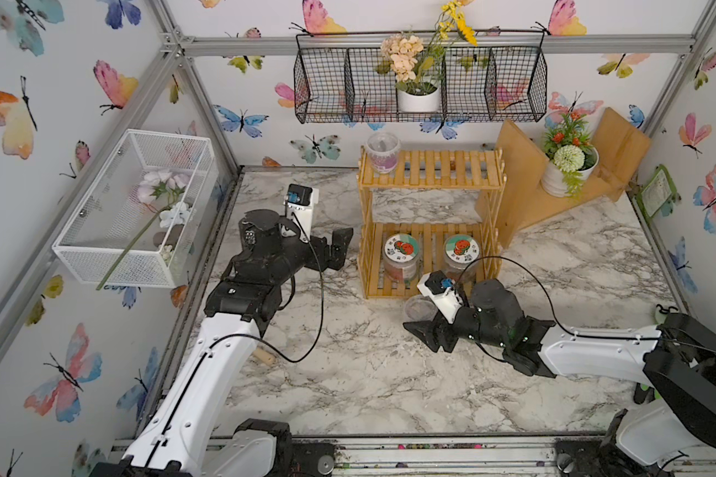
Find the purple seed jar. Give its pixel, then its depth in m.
(383, 146), 0.807 m
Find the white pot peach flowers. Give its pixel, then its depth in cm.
(415, 64), 84.2 cm
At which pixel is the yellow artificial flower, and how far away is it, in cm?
(452, 13), 83.4 cm
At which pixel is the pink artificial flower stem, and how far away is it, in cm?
(161, 188), 75.9 cm
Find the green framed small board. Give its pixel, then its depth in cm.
(660, 189), 112.5 cm
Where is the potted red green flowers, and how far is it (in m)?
(568, 145), 0.959 m
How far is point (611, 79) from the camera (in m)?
1.036
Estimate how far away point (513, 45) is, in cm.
93.8
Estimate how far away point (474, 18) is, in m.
0.938
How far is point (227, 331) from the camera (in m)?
0.510
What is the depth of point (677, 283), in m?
1.043
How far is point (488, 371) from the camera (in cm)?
86.3
